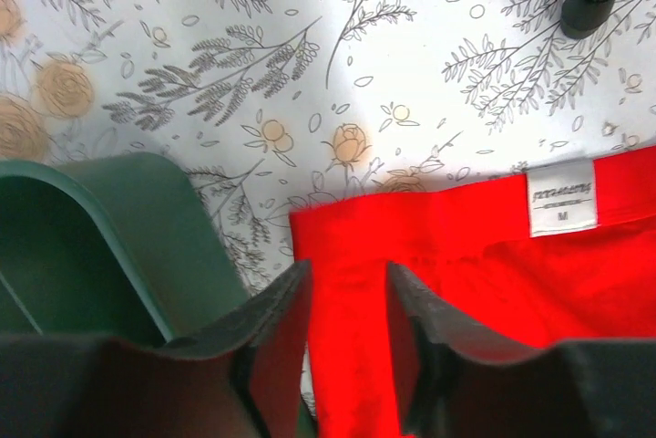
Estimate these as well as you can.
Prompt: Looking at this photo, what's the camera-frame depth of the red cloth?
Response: 0.21 metres

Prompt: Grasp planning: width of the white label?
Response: 0.03 metres

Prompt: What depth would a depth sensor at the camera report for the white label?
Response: 0.20 metres

